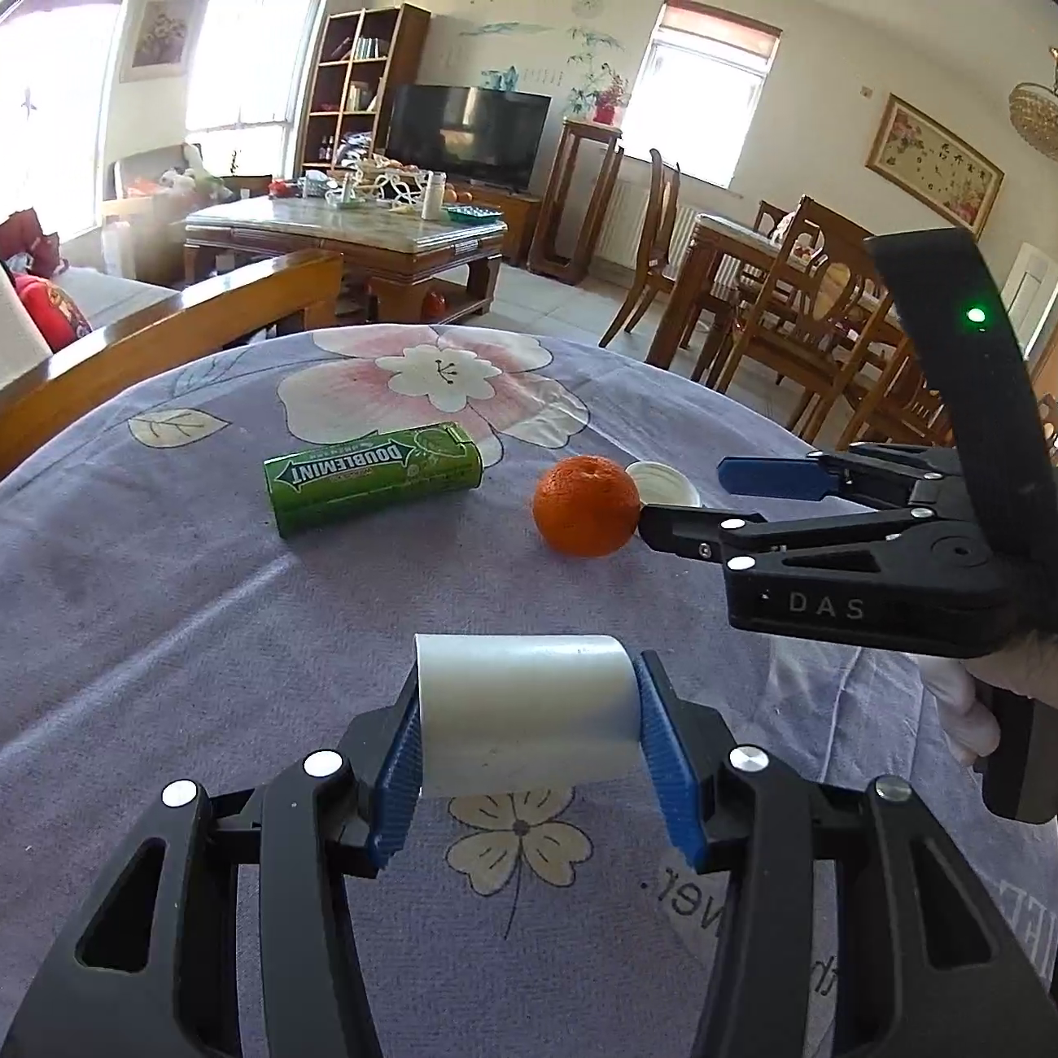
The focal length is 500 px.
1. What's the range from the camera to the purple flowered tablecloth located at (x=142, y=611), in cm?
Roughly 11.9 centimetres
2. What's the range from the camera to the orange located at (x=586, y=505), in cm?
Roughly 16.6 centimetres
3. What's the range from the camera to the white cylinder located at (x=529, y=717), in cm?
Roughly 10.0 centimetres
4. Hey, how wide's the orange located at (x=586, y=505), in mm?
Roughly 38 millimetres
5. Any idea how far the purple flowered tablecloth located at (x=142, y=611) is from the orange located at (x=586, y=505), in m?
Roughly 0.150 metres
